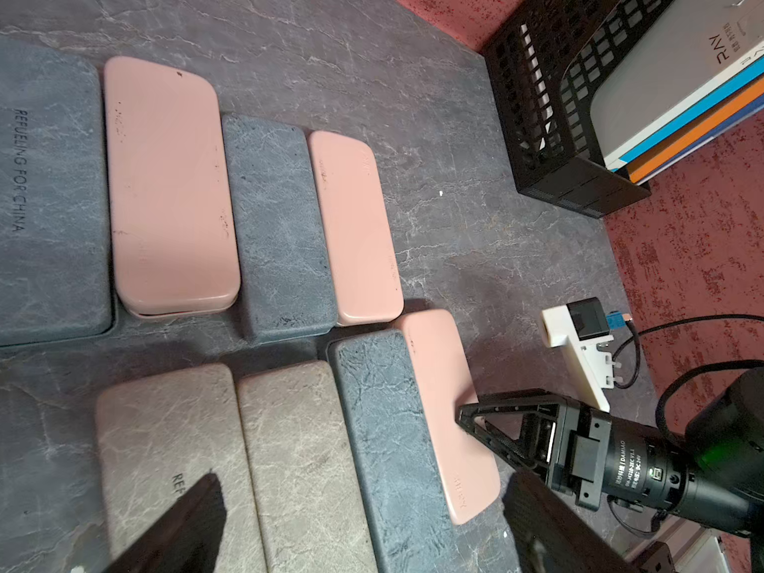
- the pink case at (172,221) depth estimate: 21.0 cm
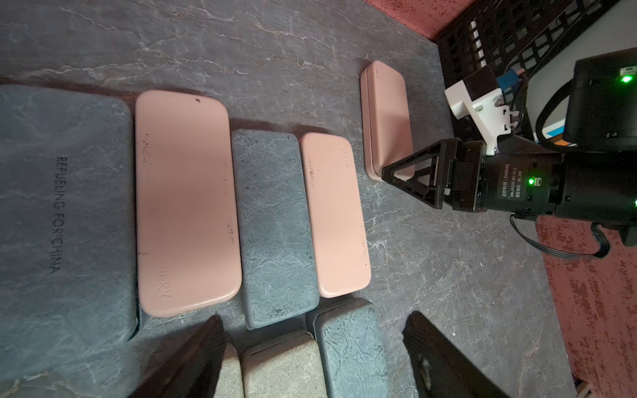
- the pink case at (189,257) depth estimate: 16.6 cm
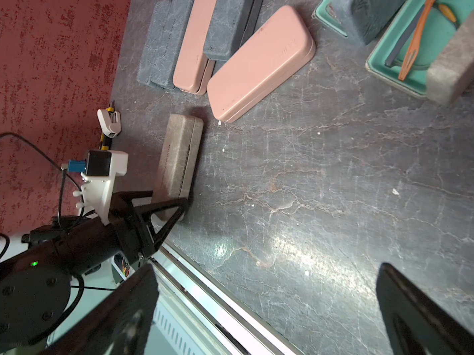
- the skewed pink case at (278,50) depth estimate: 27.6 cm
